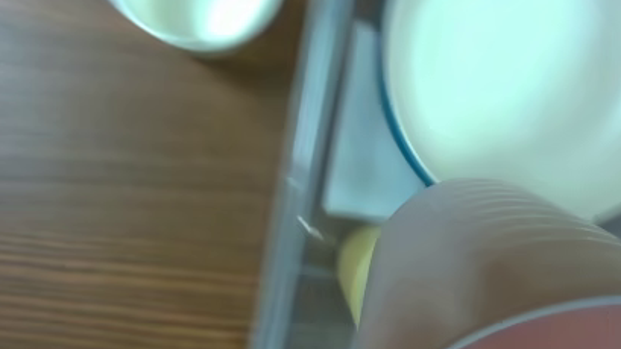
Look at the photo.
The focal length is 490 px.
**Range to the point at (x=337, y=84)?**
32.4 cm.

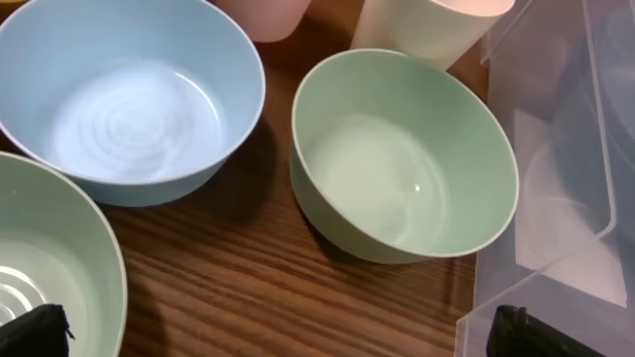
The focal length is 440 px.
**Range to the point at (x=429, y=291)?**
23.2 cm.

